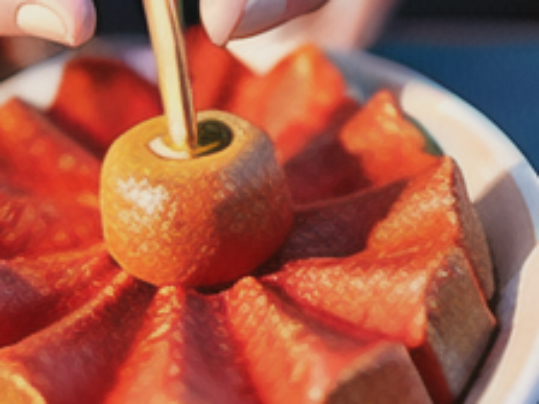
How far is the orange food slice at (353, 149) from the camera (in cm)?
41.5
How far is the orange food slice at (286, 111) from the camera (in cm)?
43.2
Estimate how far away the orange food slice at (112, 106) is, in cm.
45.3
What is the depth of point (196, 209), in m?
0.379
